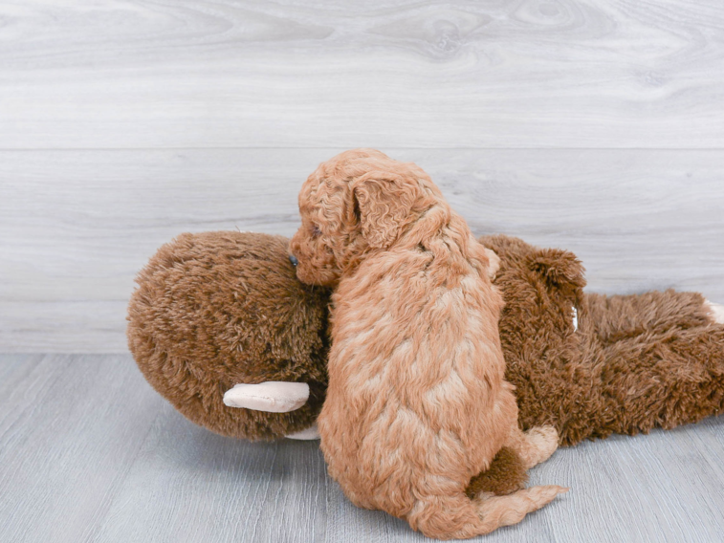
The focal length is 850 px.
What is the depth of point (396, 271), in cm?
51.1
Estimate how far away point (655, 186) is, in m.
0.687
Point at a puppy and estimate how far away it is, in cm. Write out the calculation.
Location: (410, 348)
Edge pixels: (356, 150), (465, 537)
Span in the image = √((465 - 356)² + (537 - 150)²) = 402 px
True span ≈ 24.5 cm
Depth = focal length · true span / span in the image = 850 · 24.5 / 402 = 51.8 cm
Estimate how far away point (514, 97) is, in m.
0.657
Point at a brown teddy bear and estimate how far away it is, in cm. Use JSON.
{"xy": [548, 342], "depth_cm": 61.6}
